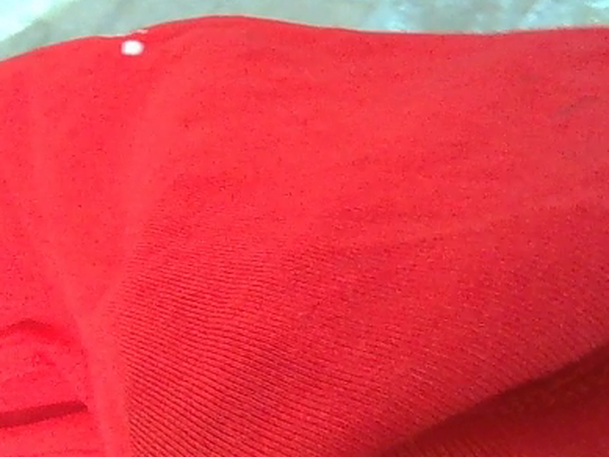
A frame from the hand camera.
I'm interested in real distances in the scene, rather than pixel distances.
As the crow flies, the point at <113, 24> to the point at <407, 30> is 108 mm.
The image puts the point at <113, 24> at a depth of 233 mm.
Taking depth into account, the point at <162, 17> and the point at <18, 69> are 59 mm apart.
The distance from the point at <291, 28> to the point at <93, 47> is 74 mm.
